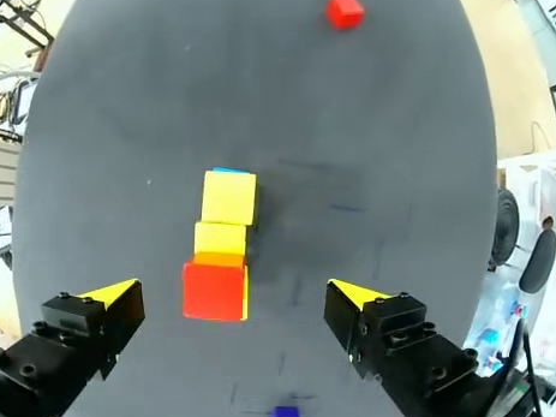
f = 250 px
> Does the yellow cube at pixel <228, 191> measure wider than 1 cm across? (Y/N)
Y
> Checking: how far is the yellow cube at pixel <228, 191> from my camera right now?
approx. 150 mm
